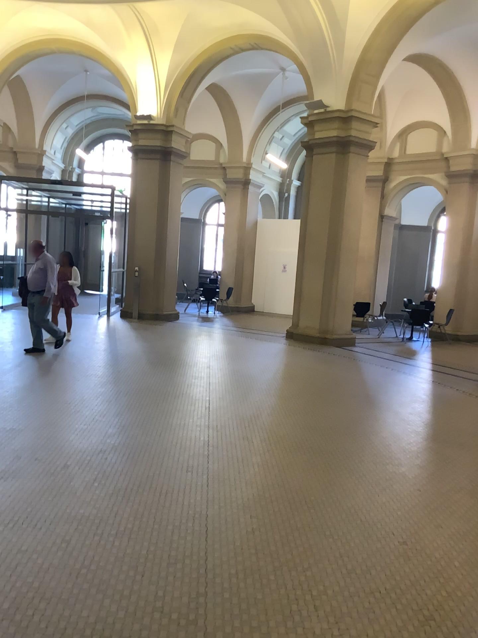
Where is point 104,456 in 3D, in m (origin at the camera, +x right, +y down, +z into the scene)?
(-1.04, 1.12, 4.13)

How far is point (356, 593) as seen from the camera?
8.55 ft

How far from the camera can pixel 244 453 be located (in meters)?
4.36

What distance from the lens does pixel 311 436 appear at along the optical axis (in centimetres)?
489

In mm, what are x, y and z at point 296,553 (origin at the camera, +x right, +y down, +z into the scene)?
(321, 1331, 2924)

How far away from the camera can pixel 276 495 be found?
3615mm

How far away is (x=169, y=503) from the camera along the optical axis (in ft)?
11.2

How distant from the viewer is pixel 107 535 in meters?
2.97

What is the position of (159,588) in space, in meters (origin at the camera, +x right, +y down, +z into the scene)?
(-0.38, 1.32, 2.54)

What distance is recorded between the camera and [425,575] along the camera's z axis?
111 inches

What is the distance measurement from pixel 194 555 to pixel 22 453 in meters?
1.88

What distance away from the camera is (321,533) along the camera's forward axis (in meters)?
3.15

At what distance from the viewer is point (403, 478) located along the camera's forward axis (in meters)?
4.08

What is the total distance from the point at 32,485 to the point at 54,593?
1.20 m
